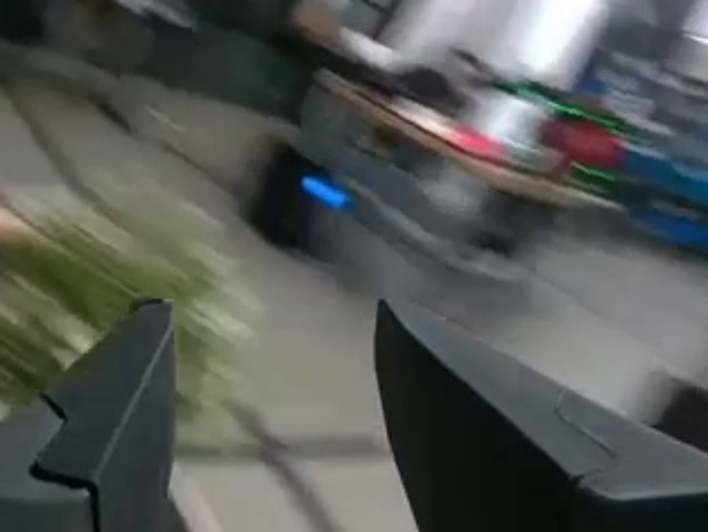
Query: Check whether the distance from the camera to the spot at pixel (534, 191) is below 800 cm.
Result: yes
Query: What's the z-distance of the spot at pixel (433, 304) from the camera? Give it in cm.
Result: 358.2 cm
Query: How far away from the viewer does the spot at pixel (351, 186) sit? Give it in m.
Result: 3.626 m
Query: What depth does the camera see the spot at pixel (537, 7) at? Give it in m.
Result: 4.567 m
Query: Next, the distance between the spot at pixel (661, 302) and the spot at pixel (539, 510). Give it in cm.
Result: 542.7 cm
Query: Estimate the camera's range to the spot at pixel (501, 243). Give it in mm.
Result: 3590 mm
